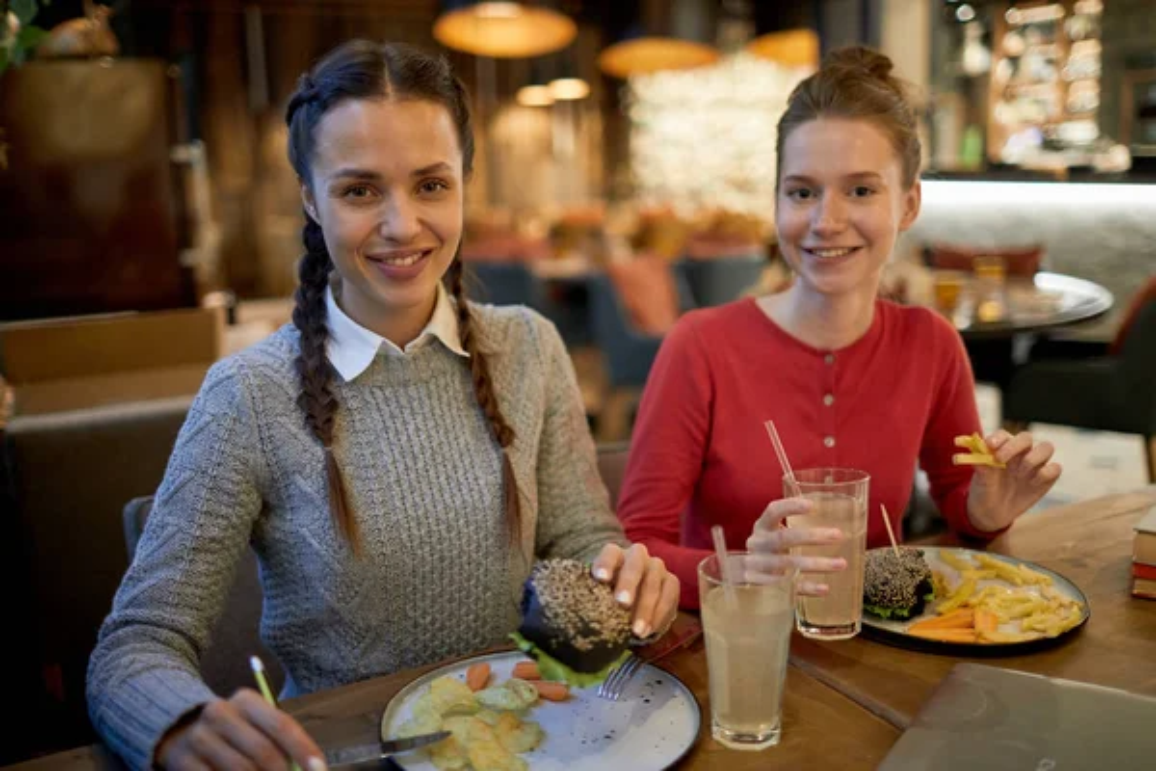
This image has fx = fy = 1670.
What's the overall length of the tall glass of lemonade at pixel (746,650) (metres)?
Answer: 0.16 m
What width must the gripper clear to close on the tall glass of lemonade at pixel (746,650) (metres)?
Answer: 0.07 m
